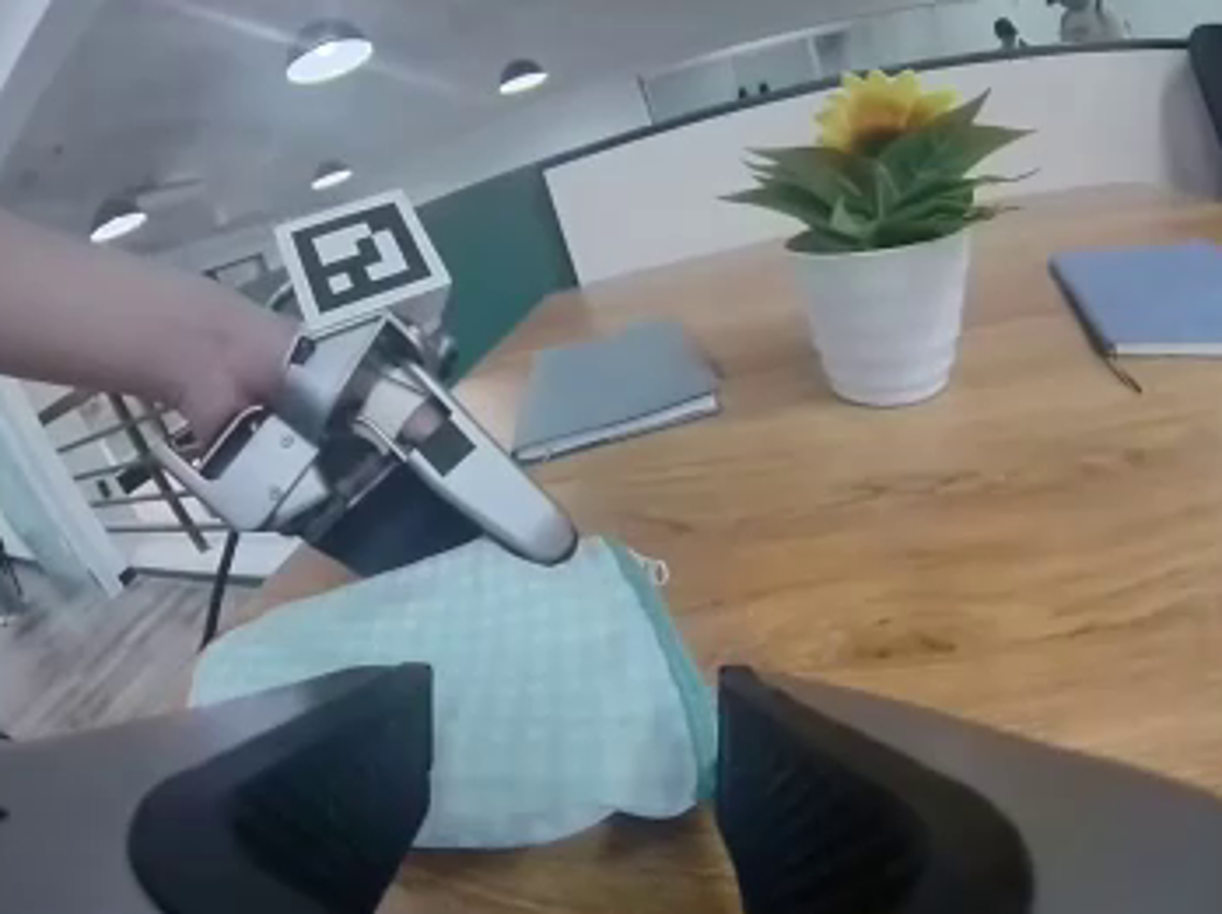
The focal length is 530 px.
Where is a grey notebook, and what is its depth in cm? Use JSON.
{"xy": [628, 383], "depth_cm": 41.2}
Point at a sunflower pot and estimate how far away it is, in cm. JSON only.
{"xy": [887, 309], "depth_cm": 25.3}
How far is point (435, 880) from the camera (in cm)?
12.8
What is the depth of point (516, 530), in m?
0.215
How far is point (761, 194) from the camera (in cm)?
29.1
